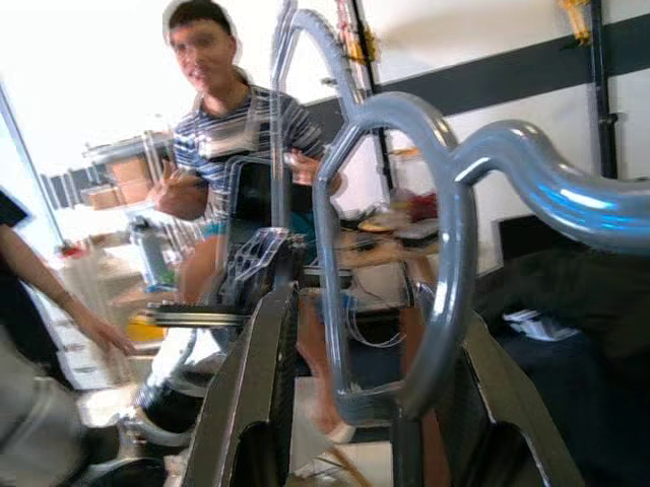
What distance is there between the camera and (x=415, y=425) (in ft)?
0.25

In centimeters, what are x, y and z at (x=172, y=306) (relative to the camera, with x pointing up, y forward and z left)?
(-3.2, 18.5, 7.0)

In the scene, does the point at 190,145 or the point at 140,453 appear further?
the point at 190,145

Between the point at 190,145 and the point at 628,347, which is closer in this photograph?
the point at 628,347

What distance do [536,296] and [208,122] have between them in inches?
39.19

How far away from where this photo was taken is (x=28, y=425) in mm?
266

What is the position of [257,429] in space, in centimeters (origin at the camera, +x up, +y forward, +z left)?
(-3.1, 6.4, 1.1)

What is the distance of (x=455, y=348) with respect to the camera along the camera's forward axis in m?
0.07

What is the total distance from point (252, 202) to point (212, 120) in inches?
37.51

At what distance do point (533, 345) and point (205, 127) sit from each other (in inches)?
39.82

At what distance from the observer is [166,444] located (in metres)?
0.32

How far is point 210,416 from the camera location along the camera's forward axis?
6.8cm

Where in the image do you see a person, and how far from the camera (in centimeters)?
(239, 133), 110.2 centimeters

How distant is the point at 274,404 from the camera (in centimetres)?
6.7

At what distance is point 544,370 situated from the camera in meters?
0.34

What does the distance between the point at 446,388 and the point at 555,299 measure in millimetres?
314

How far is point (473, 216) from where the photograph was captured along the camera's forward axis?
0.211 feet
